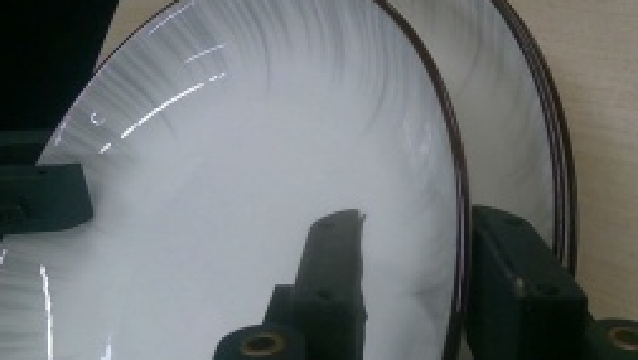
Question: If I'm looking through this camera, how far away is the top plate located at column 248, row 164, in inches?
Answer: ~7.6 inches.

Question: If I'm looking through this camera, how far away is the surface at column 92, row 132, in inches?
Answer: ~8.3 inches.

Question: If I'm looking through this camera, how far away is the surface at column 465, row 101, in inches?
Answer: ~5.1 inches.

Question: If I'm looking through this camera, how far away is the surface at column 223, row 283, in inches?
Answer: ~7.4 inches.

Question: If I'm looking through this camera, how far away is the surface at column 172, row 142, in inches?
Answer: ~8.2 inches.

